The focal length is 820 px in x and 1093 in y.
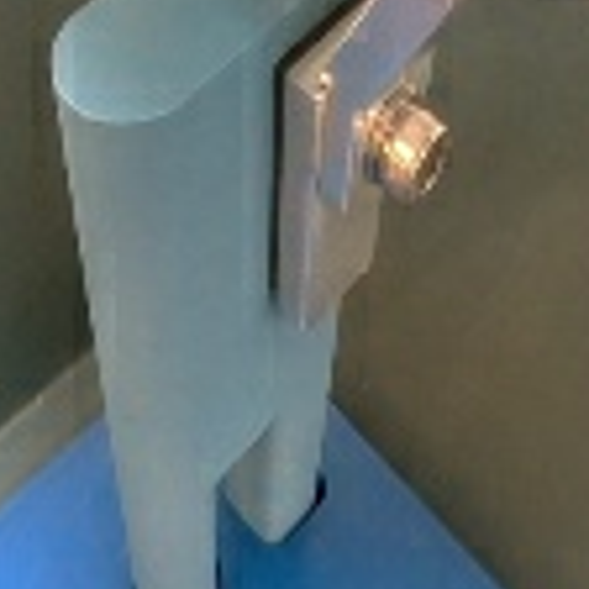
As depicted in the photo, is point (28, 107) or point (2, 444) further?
point (2, 444)

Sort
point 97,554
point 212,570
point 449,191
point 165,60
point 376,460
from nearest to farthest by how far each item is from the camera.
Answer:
1. point 165,60
2. point 212,570
3. point 97,554
4. point 376,460
5. point 449,191

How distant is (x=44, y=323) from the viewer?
26.1 cm

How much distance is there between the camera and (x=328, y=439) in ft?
0.719

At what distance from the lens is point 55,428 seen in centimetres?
26.9

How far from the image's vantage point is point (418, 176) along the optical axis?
0.364 ft

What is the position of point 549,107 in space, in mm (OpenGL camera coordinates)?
(72, 40, -245)

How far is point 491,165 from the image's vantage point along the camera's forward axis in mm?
252

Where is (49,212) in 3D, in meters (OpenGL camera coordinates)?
(-0.076, 0.019, -0.252)

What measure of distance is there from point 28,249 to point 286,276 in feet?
0.466

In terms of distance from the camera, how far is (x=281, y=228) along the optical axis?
128 mm

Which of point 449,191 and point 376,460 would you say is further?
point 449,191

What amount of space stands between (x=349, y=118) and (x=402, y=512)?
0.387ft

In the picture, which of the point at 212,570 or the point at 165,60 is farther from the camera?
the point at 212,570

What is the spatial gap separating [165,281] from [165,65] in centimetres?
2.4

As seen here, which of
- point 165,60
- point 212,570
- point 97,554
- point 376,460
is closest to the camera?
point 165,60

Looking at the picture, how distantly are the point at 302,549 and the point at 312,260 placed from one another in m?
0.089

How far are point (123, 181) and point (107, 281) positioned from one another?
1.6 cm

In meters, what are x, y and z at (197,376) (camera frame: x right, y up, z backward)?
(-0.016, -0.010, -0.133)

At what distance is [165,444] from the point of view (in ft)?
0.456

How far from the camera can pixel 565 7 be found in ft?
0.804

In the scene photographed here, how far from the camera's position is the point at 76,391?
0.898ft

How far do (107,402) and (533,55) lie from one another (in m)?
0.163
